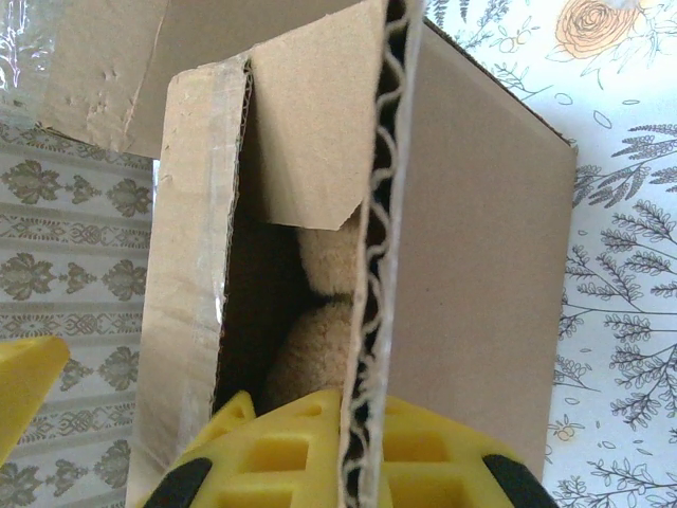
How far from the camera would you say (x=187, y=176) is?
0.573 ft

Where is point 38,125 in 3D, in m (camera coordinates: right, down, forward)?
(-0.177, -0.075, 0.239)

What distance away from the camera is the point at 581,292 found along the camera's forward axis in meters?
0.213

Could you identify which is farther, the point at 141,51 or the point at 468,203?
the point at 141,51

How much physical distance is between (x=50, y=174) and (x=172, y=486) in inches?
28.83

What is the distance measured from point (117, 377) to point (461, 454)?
71.2cm

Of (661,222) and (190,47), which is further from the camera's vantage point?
(190,47)

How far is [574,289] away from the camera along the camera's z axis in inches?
8.46

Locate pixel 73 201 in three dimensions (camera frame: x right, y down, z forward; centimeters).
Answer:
(-42.5, -8.2, 64.8)

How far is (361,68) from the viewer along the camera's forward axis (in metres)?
0.111

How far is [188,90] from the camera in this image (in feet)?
0.586

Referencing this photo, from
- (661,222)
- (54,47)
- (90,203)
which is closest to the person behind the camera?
(661,222)

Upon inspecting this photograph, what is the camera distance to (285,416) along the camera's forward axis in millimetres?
77

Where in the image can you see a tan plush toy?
(318, 339)

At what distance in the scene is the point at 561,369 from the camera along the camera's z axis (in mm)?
216

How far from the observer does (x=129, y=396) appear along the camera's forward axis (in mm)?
655

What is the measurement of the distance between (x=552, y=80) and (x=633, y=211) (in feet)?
0.284

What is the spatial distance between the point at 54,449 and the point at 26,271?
0.836ft
